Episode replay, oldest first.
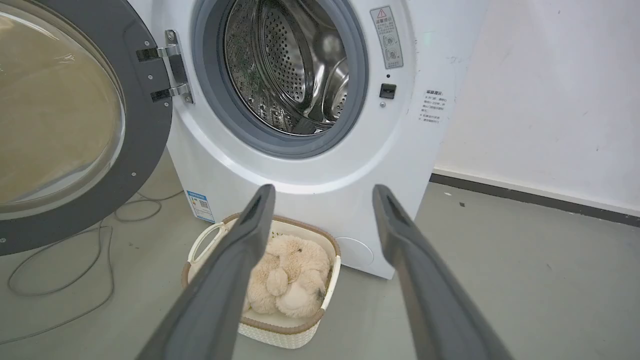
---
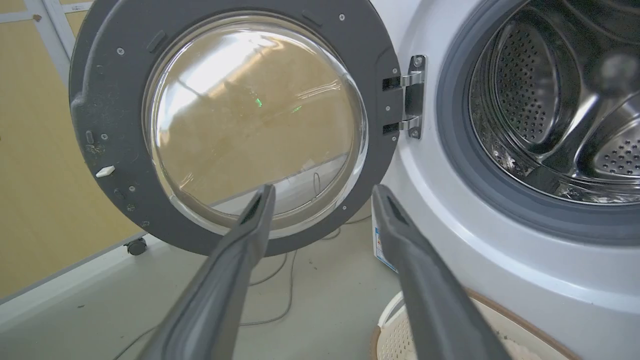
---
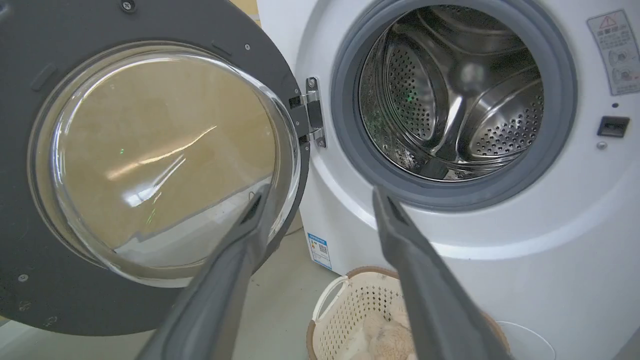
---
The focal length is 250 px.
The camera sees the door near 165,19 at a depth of 31 cm.
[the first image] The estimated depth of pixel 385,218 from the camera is 9 cm.
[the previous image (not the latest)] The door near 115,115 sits 29 cm from the camera.
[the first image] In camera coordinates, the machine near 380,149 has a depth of 44 cm.
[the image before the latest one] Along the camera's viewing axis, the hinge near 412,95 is 42 cm out.
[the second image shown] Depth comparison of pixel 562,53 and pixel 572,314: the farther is pixel 562,53.
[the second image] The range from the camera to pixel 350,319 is 60 cm.
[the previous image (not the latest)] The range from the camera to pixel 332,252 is 80 cm.
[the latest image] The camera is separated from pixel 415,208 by 45 cm.
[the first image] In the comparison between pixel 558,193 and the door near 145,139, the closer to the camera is the door near 145,139.
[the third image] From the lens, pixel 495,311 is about 41 cm away.
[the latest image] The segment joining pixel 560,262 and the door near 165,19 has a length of 62 cm.
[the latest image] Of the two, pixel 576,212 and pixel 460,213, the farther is pixel 460,213.
